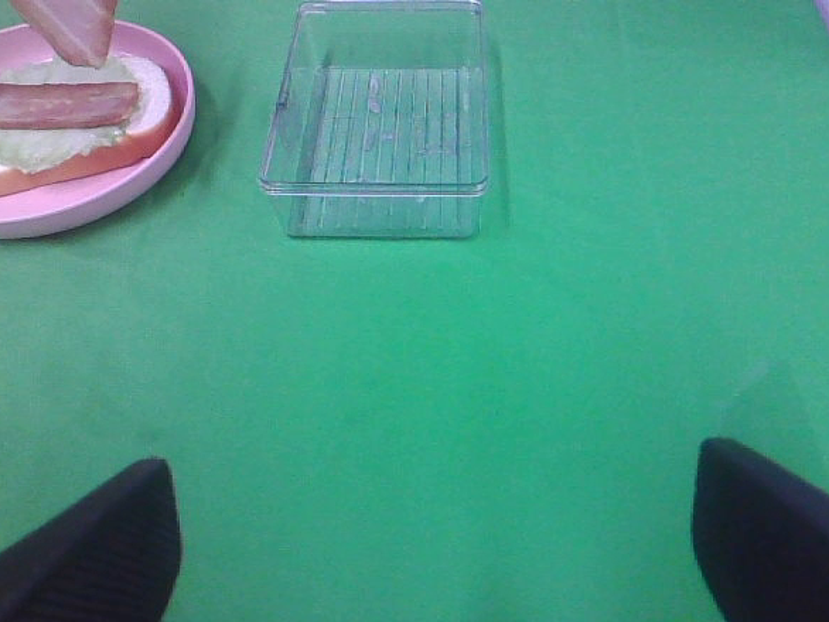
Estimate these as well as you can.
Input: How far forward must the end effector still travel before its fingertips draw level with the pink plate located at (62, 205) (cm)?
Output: 32.4cm
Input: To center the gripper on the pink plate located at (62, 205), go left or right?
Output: left
